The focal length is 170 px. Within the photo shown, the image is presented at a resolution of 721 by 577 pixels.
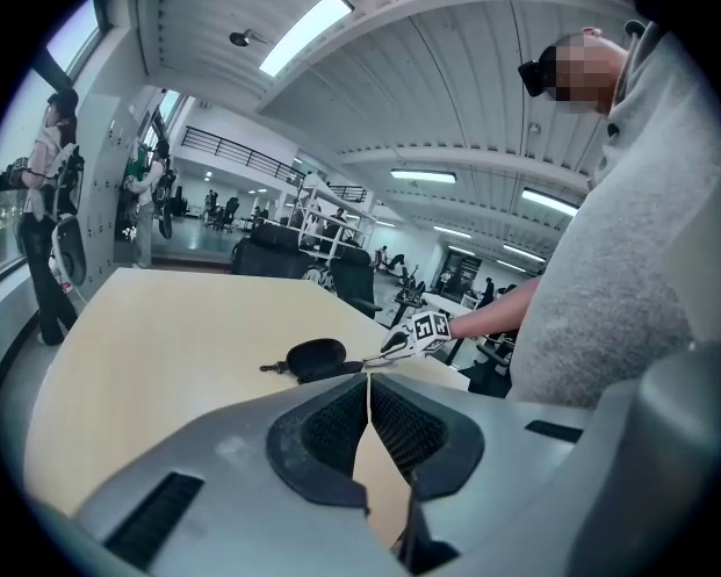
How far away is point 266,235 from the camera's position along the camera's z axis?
106.7 centimetres

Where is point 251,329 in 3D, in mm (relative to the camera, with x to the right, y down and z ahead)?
(-308, 115, 446)

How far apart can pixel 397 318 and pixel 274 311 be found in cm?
118.2

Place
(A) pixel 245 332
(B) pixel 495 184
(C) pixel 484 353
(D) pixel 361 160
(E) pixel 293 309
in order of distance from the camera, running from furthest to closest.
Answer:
(D) pixel 361 160 > (B) pixel 495 184 > (C) pixel 484 353 > (E) pixel 293 309 > (A) pixel 245 332

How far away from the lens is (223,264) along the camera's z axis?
2.323m

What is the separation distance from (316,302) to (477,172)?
10.137 ft

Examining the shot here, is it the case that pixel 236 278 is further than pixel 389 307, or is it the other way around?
pixel 389 307

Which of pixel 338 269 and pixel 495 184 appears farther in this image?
pixel 495 184

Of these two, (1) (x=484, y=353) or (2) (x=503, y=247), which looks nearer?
(1) (x=484, y=353)

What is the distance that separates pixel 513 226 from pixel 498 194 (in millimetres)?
1297

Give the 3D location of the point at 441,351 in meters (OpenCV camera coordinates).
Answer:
(1.304, 1.017, 2.573)

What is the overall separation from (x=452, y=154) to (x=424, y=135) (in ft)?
1.553

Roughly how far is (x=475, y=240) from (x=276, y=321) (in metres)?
5.079

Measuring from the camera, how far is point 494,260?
13.392 feet

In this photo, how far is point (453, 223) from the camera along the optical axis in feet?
13.848

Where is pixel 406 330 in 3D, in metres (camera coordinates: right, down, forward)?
(0.124, 0.113, 0.453)

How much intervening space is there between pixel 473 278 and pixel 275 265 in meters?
4.819

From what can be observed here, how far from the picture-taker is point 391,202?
4.342m

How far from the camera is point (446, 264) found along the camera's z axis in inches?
181.54

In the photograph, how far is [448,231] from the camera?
4290mm

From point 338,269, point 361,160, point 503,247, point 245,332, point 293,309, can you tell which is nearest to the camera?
point 245,332

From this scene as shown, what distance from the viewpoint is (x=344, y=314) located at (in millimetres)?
770

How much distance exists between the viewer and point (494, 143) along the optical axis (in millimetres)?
1414
